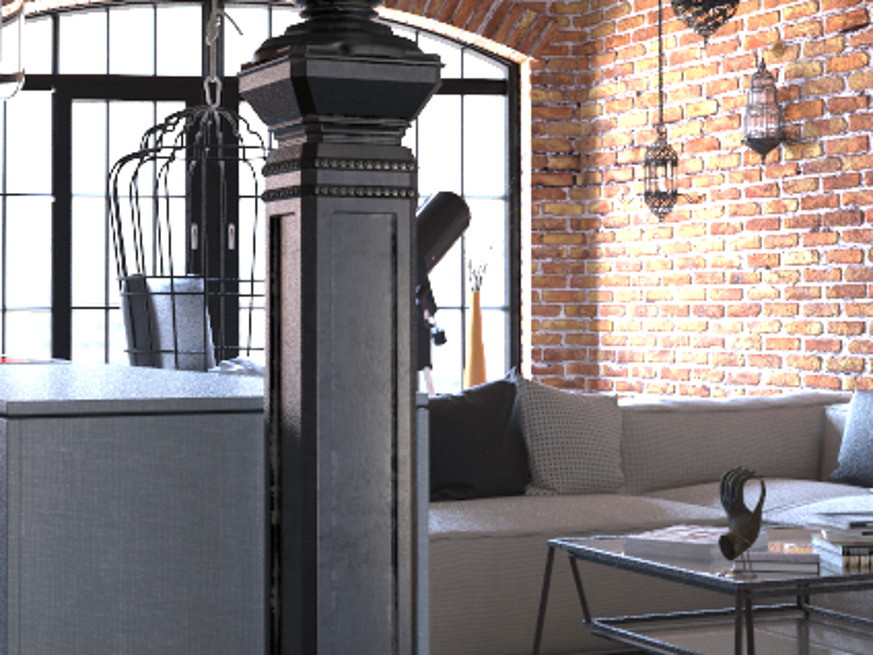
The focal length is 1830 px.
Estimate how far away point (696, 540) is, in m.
4.224
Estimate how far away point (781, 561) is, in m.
3.894
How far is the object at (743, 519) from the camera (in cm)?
380.5
